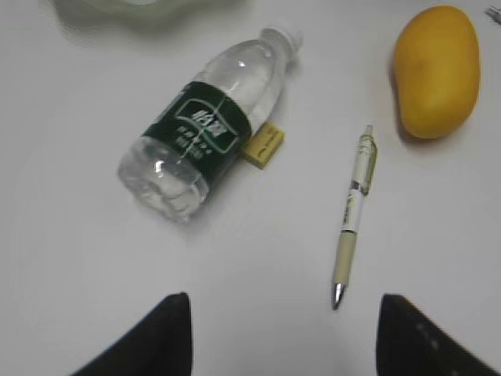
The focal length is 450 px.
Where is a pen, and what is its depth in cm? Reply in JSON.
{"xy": [367, 148], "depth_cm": 35.0}
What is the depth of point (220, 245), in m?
0.319
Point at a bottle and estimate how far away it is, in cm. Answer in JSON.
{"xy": [176, 162], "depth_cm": 28.3}
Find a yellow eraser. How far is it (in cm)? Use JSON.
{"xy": [262, 145], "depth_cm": 34.0}
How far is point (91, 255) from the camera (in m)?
0.309
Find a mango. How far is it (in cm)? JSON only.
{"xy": [436, 71], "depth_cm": 33.4}
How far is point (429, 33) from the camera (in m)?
0.349
